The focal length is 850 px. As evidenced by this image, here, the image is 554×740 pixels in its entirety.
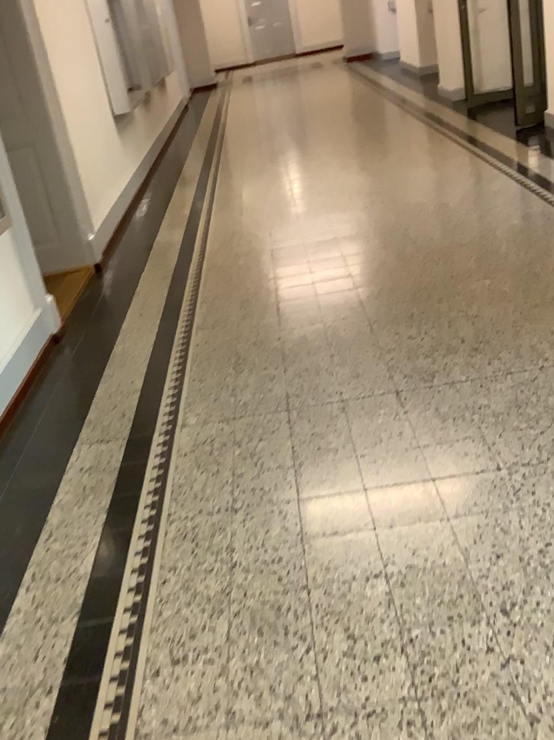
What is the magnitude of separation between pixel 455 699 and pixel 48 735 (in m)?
0.88

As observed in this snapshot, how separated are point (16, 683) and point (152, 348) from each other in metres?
2.09

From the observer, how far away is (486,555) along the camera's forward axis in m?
2.19

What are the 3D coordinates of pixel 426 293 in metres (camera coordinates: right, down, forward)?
(0.69, -0.36, 3.96)

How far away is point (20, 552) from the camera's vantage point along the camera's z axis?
256cm

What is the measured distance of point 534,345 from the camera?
3.26 metres

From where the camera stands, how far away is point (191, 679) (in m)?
1.96

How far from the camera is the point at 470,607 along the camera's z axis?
2.03m

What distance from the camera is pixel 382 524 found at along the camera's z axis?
2390mm

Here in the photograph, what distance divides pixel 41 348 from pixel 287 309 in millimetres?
1219

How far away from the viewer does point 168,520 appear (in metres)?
2.59

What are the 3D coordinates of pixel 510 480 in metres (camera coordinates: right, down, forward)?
(0.67, 0.32, 2.48)

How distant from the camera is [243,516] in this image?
99.9 inches

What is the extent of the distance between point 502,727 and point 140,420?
1890 millimetres

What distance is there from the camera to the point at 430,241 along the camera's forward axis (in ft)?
15.3

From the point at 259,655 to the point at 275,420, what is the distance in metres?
1.17

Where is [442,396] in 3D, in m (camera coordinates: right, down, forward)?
(0.58, 0.09, 3.01)
